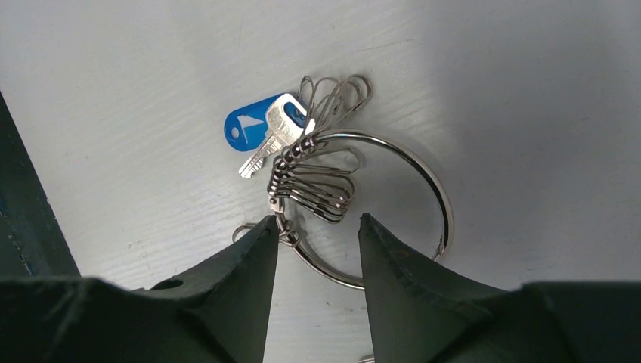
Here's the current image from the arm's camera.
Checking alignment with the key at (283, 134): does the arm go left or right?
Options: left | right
left
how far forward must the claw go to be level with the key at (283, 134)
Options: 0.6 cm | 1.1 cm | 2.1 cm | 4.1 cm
4.1 cm
